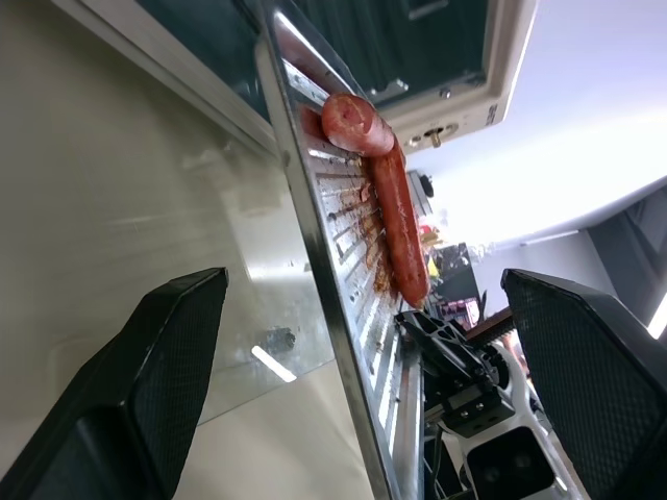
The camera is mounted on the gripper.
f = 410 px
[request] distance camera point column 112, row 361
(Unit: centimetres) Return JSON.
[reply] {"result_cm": 6.2}
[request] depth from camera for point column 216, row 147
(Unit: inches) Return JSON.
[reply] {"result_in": 8.8}
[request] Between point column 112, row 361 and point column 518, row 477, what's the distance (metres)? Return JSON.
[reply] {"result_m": 0.232}
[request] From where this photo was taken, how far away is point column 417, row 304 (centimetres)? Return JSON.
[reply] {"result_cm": 24.6}
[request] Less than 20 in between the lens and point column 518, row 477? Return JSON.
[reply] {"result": true}
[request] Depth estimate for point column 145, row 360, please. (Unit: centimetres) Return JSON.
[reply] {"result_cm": 6.2}
